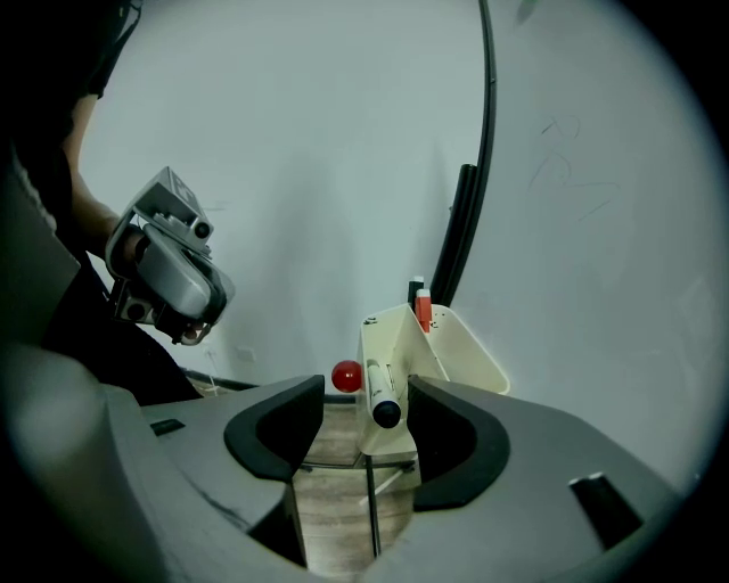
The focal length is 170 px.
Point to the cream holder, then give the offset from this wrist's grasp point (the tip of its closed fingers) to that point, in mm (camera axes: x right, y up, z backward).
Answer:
(457, 353), offset (102, -12, -54)

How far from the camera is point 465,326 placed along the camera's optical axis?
159 mm

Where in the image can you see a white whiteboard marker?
(381, 394)

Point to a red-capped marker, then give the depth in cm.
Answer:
[424,311], 15.8 cm

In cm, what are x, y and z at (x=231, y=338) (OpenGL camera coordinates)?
(-65.9, -23.8, -71.1)

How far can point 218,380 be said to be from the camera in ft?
2.723

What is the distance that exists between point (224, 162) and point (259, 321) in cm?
64.3

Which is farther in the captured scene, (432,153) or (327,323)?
(327,323)

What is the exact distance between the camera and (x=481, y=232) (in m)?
0.147

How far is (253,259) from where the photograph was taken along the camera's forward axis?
0.571 metres

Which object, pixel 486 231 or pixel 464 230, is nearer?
pixel 486 231

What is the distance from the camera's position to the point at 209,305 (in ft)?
0.260

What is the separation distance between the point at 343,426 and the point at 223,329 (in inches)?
34.82

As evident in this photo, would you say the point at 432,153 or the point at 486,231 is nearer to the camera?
the point at 486,231

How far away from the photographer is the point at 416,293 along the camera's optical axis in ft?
0.551

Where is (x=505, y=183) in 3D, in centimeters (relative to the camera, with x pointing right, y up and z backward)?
(12.4, 9.4, -11.3)

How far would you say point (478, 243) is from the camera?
15.1cm

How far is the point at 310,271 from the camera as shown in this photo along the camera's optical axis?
61.0 cm

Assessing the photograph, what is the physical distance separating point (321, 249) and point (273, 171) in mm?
314

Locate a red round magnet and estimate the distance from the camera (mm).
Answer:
[347,375], 140 mm

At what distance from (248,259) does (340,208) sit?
0.385 meters
